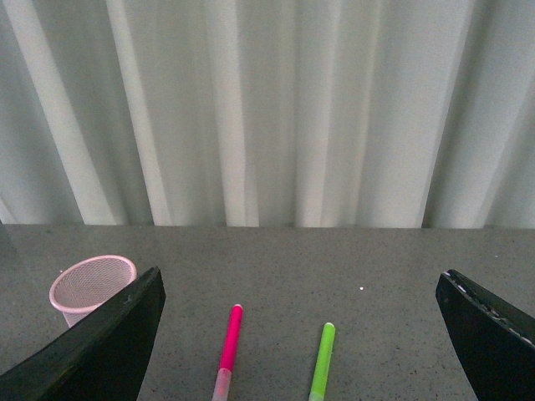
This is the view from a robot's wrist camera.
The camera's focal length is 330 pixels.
the green pen located at x=328, y=336 gripper-relative location (centimeters) = 6.6 right, then 27.7 down, then 19.9 forward
sideways alignment to the pink pen located at x=235, y=321 (centimeters) = 5.1 left
